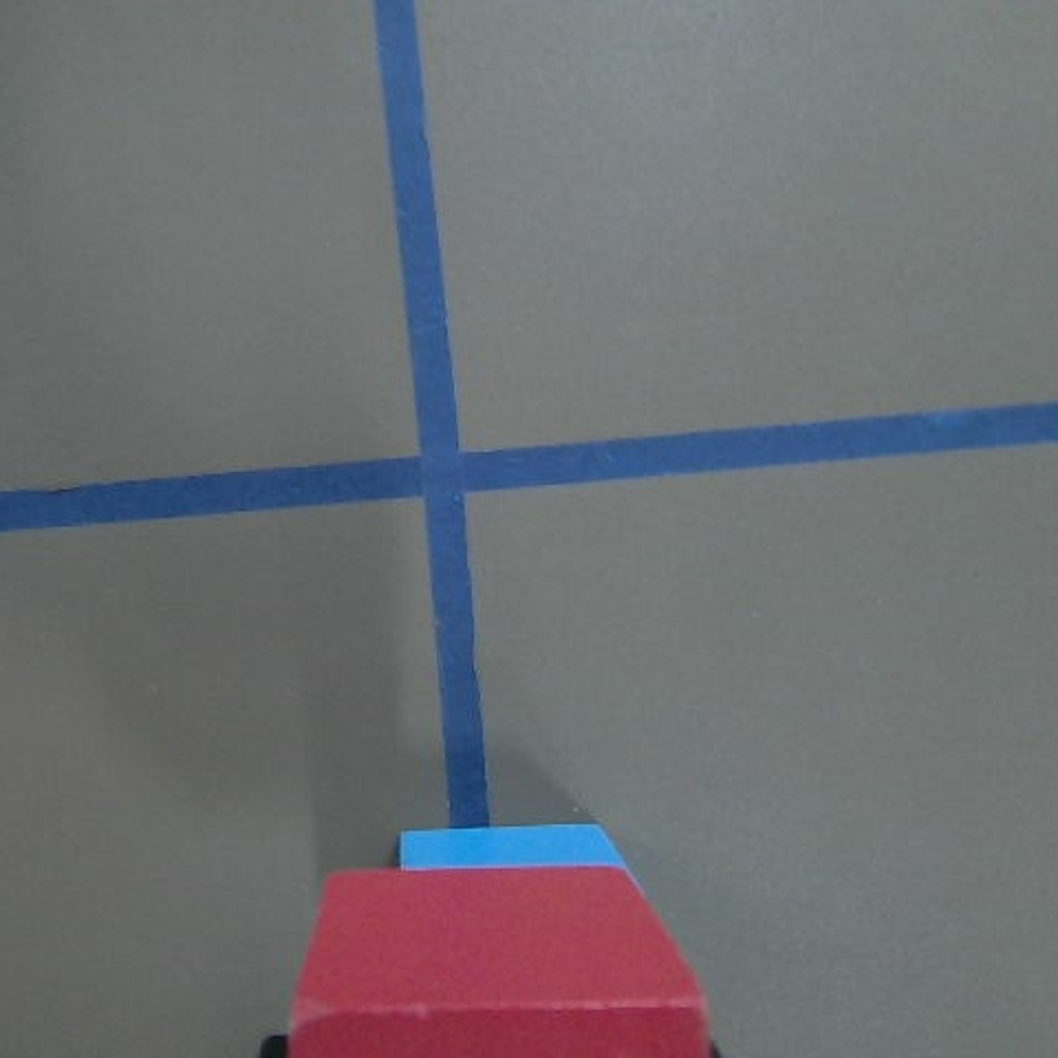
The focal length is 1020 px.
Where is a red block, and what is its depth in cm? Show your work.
Location: (514, 959)
Edges: (307, 962), (686, 962)
Apparent span = 686 − 307 = 379 px
Real span ≈ 5.6 cm
Depth = focal length × real span / apparent span = 1020 × 5.6 / 379 = 15.1 cm
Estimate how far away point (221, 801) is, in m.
0.253
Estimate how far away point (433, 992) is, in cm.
14.3
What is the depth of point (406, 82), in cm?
24.9
